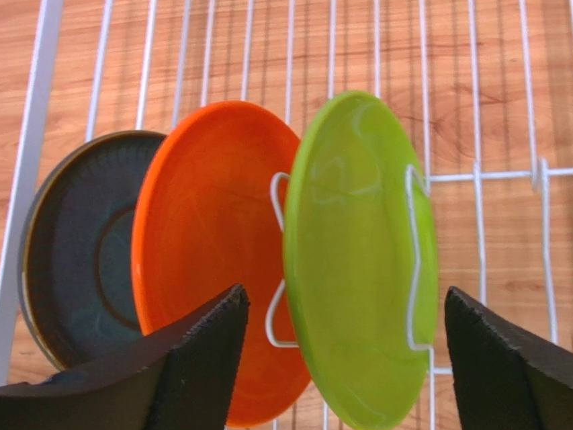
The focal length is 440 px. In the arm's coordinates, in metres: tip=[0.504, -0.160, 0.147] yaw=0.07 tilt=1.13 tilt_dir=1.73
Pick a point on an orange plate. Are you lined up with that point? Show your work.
Orange plate: pixel (205, 229)
Where the gripper would land if lowered straight down: (353, 302)
Offset right in the image ~ -0.060 m
Offset up in the image ~ 0.028 m
Image right, in the arm's axes = (cos(yaw), sin(yaw)) = (cos(0.07), sin(0.07)) = (0.998, 0.070)
Image up, in the arm's axes = (-sin(yaw), cos(yaw)) = (-0.070, 0.998)
Move = offset right * image right + offset up * image up = -0.060 * (0.998, 0.070) + 0.028 * (-0.070, 0.998) = (-0.062, 0.024) m
Target = tip + move = (0.504, -0.160) + (-0.062, 0.024) = (0.442, -0.136) m
Distance to move = sqrt((-0.062)**2 + 0.024**2) = 0.066 m
Lined up (within 0.02 m)? 0.066 >= 0.02, so no
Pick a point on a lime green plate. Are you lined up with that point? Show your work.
Lime green plate: pixel (348, 234)
Where the gripper would land if lowered straight down: (353, 302)
Offset right in the image ~ -0.003 m
Offset up in the image ~ 0.027 m
Image right, in the arm's axes = (cos(yaw), sin(yaw)) = (cos(0.07), sin(0.07)) = (0.998, 0.070)
Image up, in the arm's axes = (-sin(yaw), cos(yaw)) = (-0.070, 0.998)
Move = offset right * image right + offset up * image up = -0.003 * (0.998, 0.070) + 0.027 * (-0.070, 0.998) = (-0.005, 0.027) m
Target = tip + move = (0.504, -0.160) + (-0.005, 0.027) = (0.499, -0.133) m
Distance to move = sqrt((-0.005)**2 + 0.027**2) = 0.027 m
Lined up (within 0.02 m)? 0.027 >= 0.02, so no
